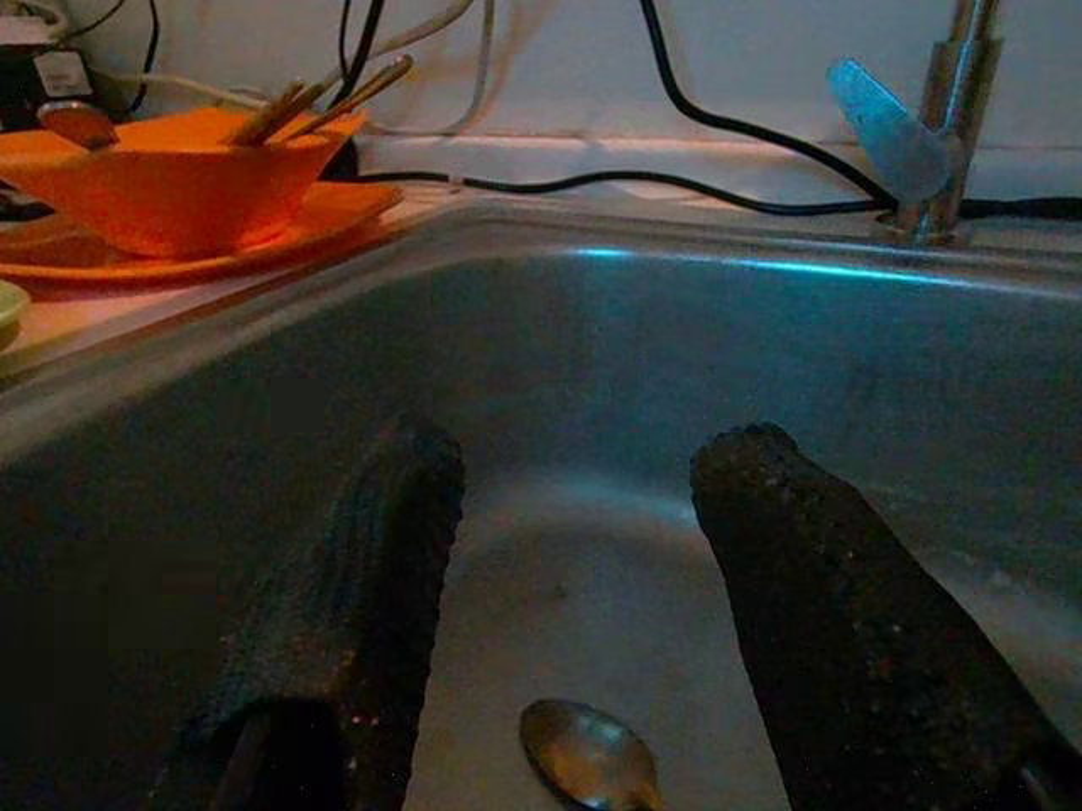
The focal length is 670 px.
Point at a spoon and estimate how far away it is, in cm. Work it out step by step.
Location: (587, 757)
Edge pixels: (524, 754), (651, 754)
Apparent span = 651 - 524 = 127 px
Real span ~ 5.6 cm
Distance = focal length * real span / apparent span = 670 * 5.6 / 127 = 29.5 cm
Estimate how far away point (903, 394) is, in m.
0.318
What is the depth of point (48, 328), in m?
0.281
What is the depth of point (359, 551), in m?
0.067
